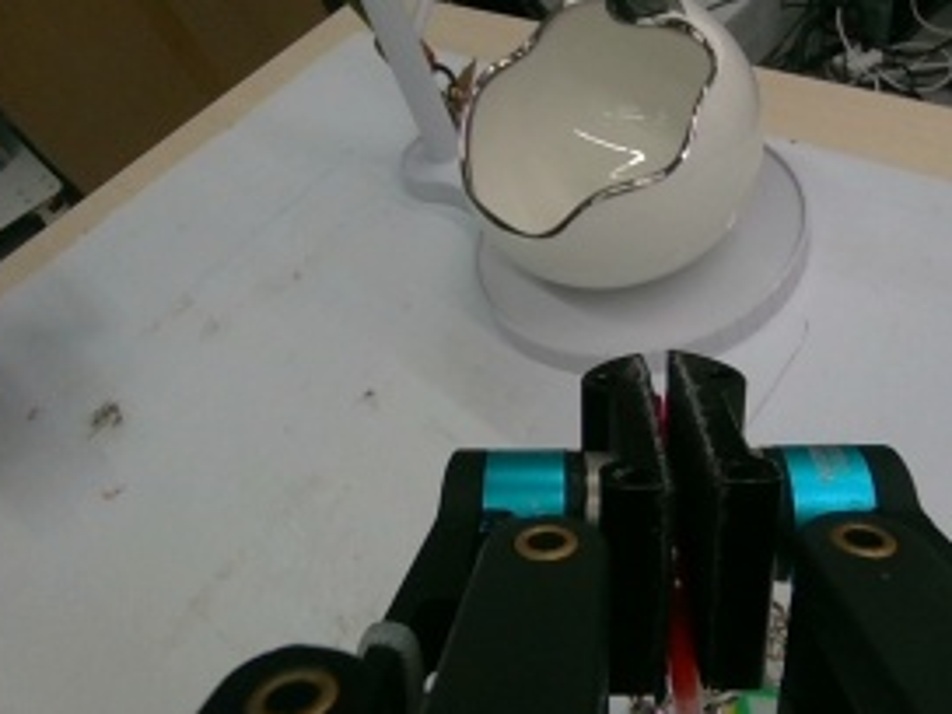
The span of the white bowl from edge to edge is 5 inches.
